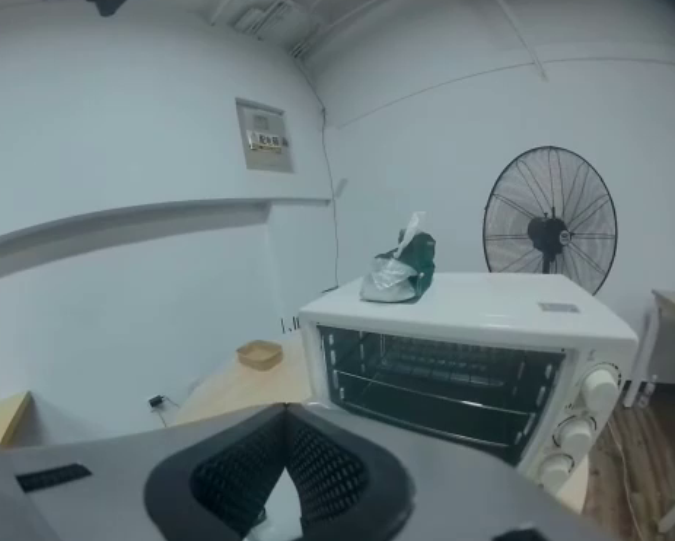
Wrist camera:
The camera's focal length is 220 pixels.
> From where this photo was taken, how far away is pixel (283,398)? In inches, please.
approximately 19.0in
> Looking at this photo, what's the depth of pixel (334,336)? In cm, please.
approximately 36.9cm
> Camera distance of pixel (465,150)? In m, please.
approximately 1.398m
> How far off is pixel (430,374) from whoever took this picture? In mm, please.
approximately 486mm
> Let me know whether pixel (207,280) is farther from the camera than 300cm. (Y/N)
N
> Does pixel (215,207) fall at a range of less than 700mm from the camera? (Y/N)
N
